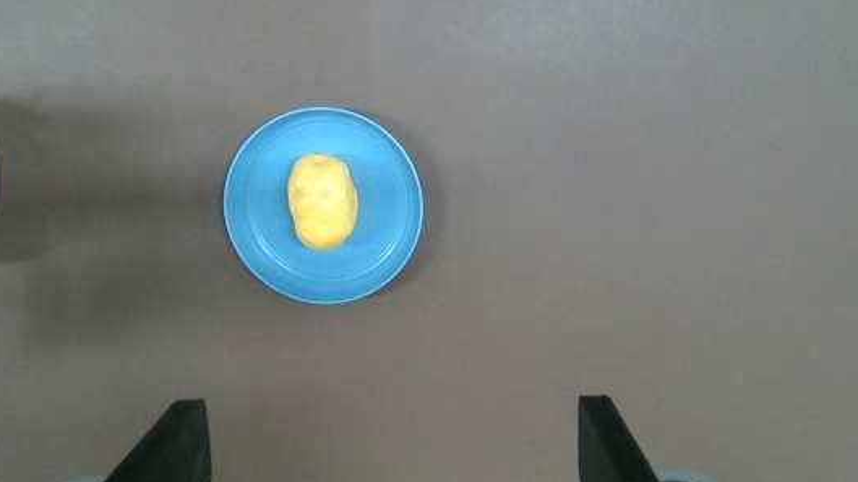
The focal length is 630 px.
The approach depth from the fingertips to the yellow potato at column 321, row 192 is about 16 inches.
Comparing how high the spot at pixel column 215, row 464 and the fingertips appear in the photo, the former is lower.
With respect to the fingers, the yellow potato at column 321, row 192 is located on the left.
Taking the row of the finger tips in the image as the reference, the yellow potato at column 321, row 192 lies above it.
